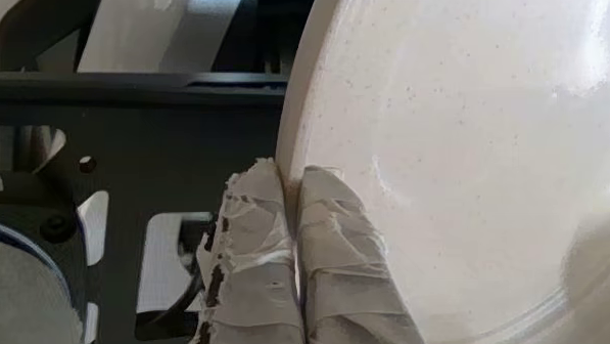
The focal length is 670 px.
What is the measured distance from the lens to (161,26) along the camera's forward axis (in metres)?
0.434

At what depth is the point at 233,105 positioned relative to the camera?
238mm

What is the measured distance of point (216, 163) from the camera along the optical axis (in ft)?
0.808

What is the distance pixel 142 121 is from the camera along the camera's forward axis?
0.225 m

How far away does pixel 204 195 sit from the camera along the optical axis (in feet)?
0.819

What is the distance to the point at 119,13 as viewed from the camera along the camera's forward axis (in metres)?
0.429

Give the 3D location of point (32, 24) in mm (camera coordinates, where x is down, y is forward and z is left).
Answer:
(-94, 415, 173)

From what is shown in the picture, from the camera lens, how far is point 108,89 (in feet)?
0.715

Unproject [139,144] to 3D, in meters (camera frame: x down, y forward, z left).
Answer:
(-0.009, 0.229, 0.058)

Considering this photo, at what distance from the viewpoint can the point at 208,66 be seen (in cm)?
45.2

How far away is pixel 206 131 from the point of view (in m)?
0.237
